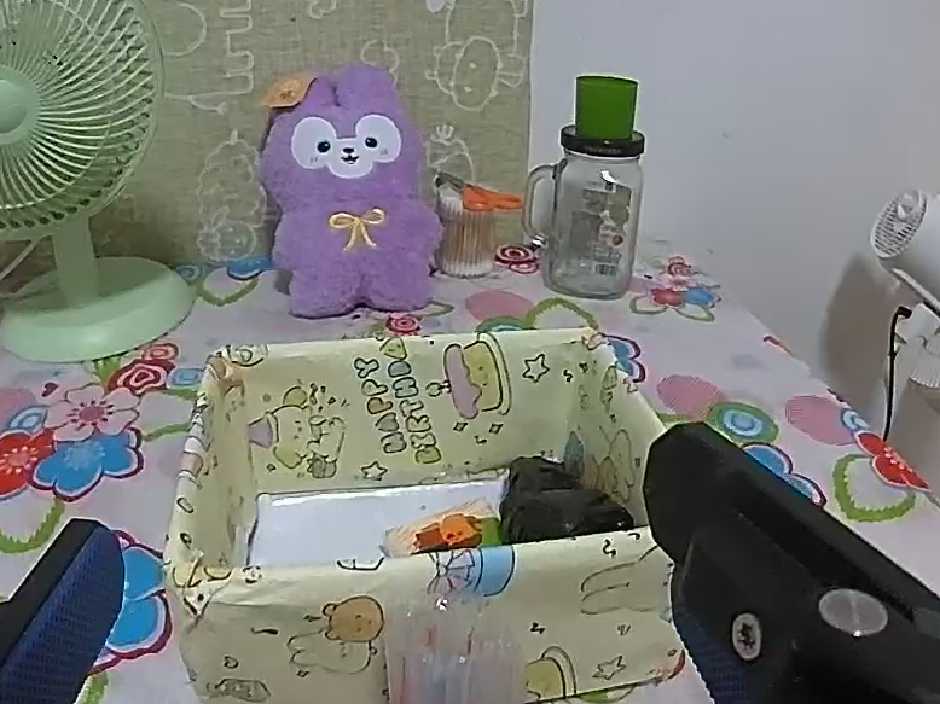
Estimate the purple plush toy's real width, not how big it looks in the image.
=> Probably around 12cm.
Could you work out the distance between the green desk fan at (12, 71) and the green lid at (603, 99)?
=> Approximately 44cm.
